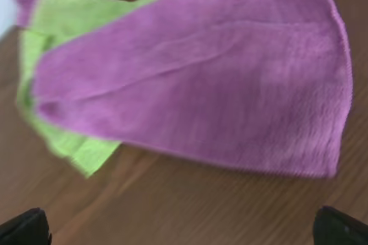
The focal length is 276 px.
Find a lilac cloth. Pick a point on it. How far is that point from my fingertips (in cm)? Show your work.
Where the fingertips would meet: at (176, 229), depth ≈ 9.5 cm
Lilac cloth: at (213, 79), depth ≈ 25.7 cm
Ahead = object depth - fingertip depth = 25.7 - 9.5 = 16.2 cm
Right of the fingertips ≈ 3.4 cm
Down from the fingertips ≈ -8.1 cm
Total distance = sqrt(ahead^2 + right^2 + down^2) = sqrt(16.2^2 + 3.4^2 + (-8.1)^2) = 18.4 cm
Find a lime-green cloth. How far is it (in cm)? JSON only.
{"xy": [38, 44], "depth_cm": 34.4}
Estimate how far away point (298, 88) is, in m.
0.226
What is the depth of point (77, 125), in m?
0.272
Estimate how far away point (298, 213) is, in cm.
19.6
